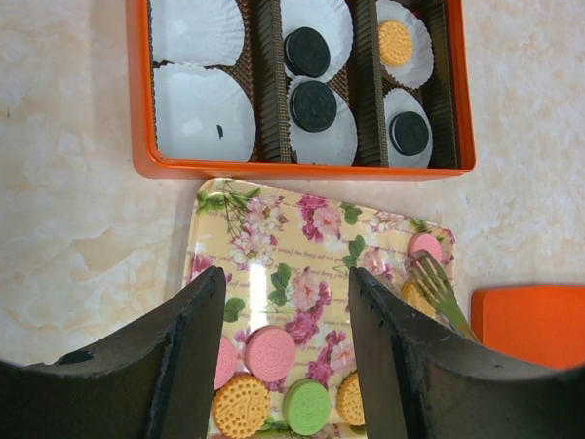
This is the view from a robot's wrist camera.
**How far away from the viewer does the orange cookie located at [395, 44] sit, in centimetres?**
Approximately 44.4 centimetres

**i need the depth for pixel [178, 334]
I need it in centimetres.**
Approximately 8.6 centimetres

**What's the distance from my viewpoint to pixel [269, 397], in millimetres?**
Approximately 354 millimetres

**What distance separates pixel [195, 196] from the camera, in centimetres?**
Approximately 33.9 centimetres

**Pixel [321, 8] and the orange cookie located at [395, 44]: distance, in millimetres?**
Approximately 95 millimetres

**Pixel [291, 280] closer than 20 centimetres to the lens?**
Nope

